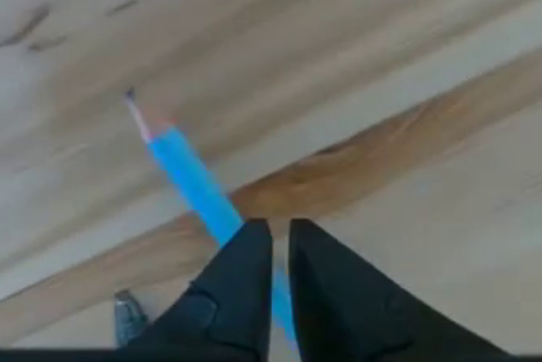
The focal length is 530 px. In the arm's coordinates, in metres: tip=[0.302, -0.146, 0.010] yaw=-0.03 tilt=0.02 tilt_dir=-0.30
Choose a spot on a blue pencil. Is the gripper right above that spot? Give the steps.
Blue pencil: at (192, 176)
Where the gripper would land: (280, 226)
Error right in the image ≈ -0.018 m
Error up in the image ≈ 0.012 m
Image right, in the arm's axes = (cos(yaw), sin(yaw)) = (cos(-0.03), sin(-0.03)) = (1.000, -0.030)
Image up, in the arm's axes = (-sin(yaw), cos(yaw)) = (0.030, 1.000)
Move = error right × image right + error up × image up = -0.018 × (1.000, -0.030) + 0.012 × (0.030, 1.000) = (-0.018, 0.013) m
Goal = tip + move = (0.302, -0.146) + (-0.018, 0.013) = (0.284, -0.133) m
Distance to move = √((-0.018)² + 0.013²) = 0.022 m
Lined up (within 0.02 m)? 0.022 ≥ 0.02, so no
